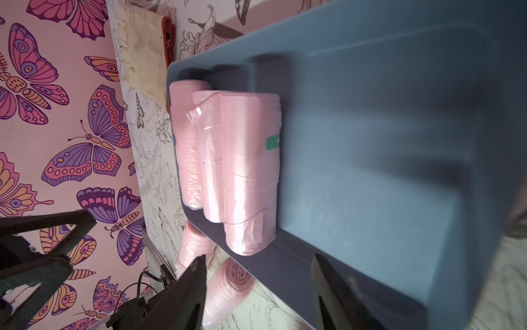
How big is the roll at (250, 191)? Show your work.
Actual size ≈ 12.6 cm
Edges: (250, 93), (250, 254)
Size in the image = 254 − 93 = 161 px
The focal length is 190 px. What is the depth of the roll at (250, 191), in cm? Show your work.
Distance = focal length × actual size ÷ size in the image = 190 × 12.6 ÷ 161 = 14.9 cm
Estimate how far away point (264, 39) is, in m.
0.125
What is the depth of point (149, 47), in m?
0.304
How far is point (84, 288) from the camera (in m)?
0.622
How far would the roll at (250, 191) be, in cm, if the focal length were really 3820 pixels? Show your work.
Distance = focal length × actual size ÷ size in the image = 3820 × 12.6 ÷ 161 = 299.0 cm
